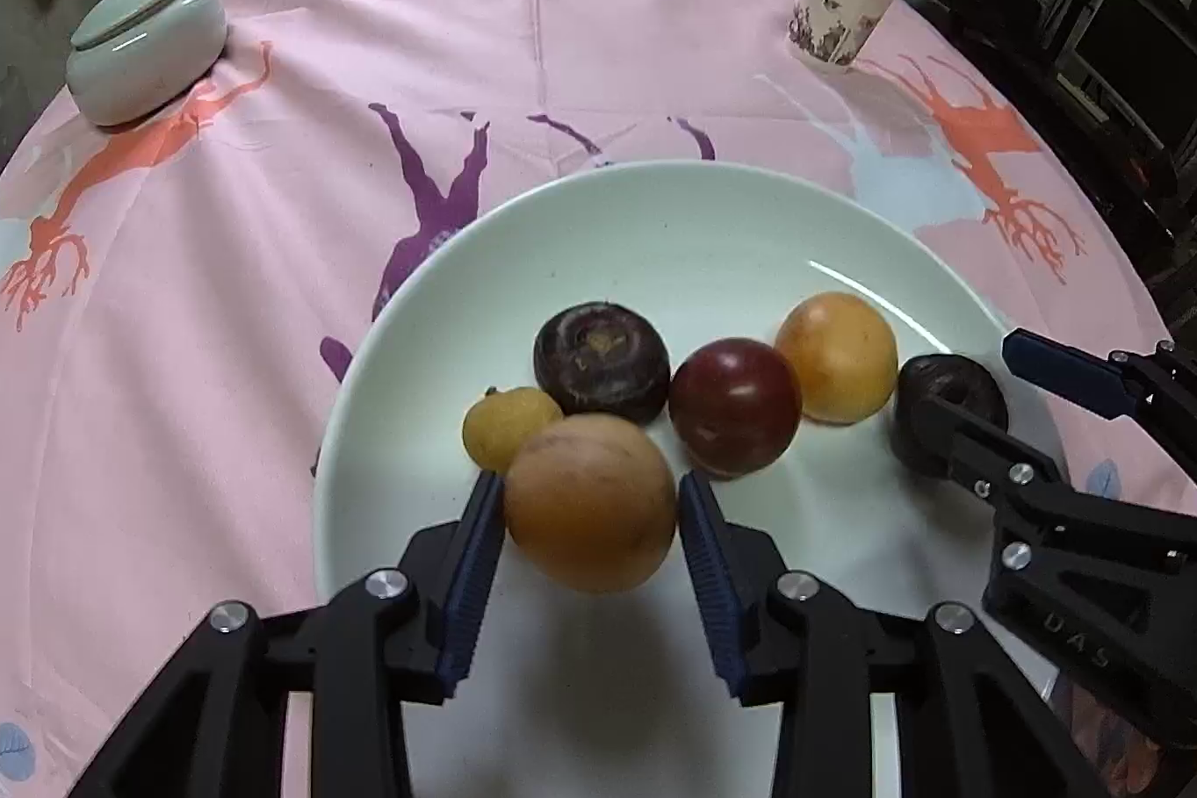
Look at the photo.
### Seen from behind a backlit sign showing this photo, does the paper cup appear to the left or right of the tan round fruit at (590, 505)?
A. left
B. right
A.

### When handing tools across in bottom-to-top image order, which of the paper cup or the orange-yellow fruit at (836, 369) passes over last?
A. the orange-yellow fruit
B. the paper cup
B.

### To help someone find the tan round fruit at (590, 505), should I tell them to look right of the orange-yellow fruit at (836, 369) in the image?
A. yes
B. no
B.

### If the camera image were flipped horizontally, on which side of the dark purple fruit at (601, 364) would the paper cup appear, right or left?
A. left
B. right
A.

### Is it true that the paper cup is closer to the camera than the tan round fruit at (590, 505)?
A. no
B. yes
A.

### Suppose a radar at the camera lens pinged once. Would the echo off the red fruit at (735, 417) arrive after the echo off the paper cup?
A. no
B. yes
A.

